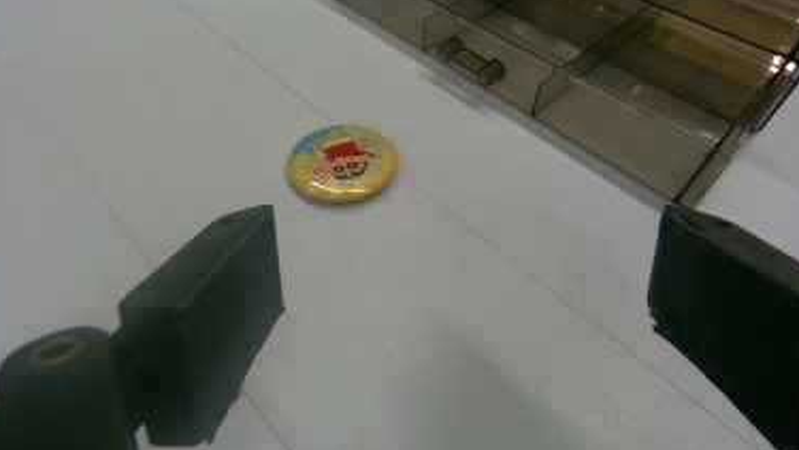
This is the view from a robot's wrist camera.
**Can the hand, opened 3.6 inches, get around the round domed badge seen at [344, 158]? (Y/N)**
Y

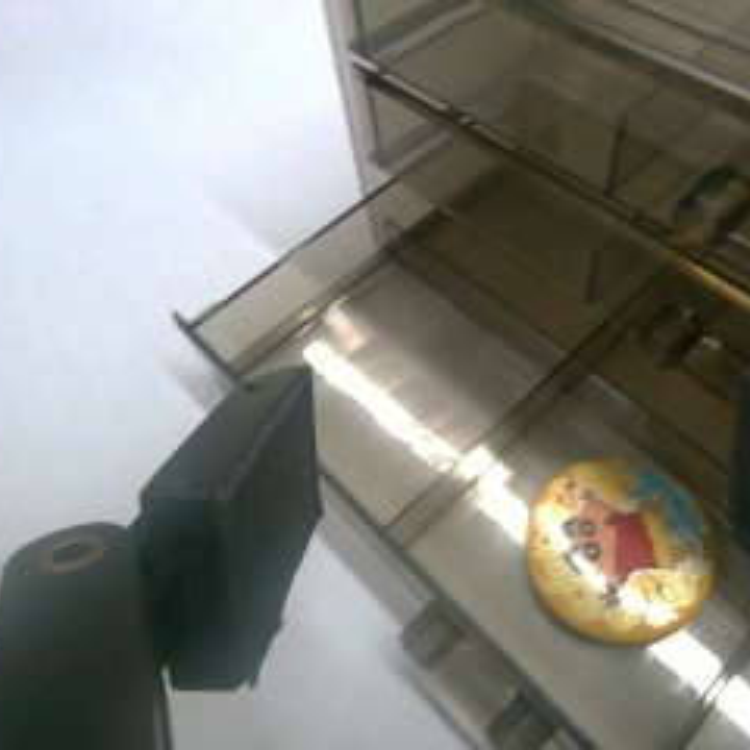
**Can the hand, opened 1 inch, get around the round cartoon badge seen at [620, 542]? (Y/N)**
N

